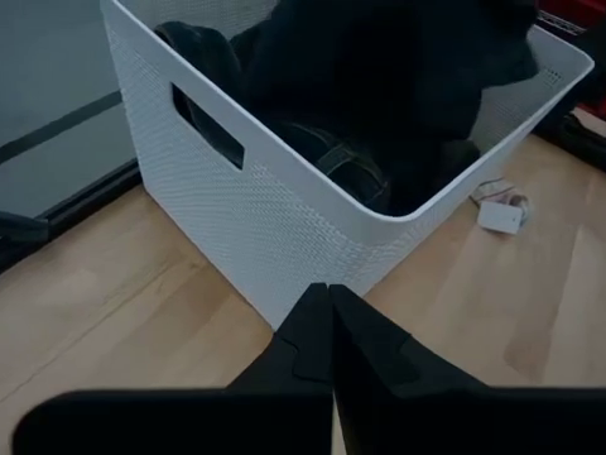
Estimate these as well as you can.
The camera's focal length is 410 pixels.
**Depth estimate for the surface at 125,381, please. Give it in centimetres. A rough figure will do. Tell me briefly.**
The camera is separated from the surface at 125,381 by 34 cm.

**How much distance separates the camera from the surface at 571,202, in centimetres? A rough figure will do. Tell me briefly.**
The z-distance from the camera to the surface at 571,202 is 63 cm.

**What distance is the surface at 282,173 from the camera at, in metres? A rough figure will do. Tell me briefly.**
The range from the camera to the surface at 282,173 is 0.23 m.

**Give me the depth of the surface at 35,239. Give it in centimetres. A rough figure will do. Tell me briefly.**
From the lens, the surface at 35,239 is about 37 cm away.

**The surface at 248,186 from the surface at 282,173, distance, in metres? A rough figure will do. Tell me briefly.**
Going straight from the surface at 248,186 to the surface at 282,173 covers 0.05 m.

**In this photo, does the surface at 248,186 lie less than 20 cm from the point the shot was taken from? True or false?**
false

